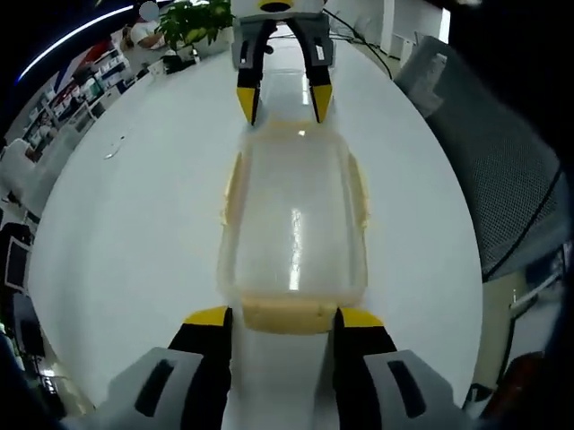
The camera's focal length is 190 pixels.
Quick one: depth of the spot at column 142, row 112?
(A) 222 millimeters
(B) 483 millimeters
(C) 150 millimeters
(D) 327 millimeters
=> (D)
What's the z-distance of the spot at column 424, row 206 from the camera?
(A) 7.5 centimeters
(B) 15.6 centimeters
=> (B)
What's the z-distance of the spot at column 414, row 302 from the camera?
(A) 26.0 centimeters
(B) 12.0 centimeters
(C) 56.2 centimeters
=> (B)
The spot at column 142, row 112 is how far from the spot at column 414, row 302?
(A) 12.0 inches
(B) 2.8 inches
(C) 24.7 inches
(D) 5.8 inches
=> (C)
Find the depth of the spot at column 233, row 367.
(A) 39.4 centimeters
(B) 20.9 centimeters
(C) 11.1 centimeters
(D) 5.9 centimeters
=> (C)
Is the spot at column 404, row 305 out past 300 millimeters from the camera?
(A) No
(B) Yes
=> (A)
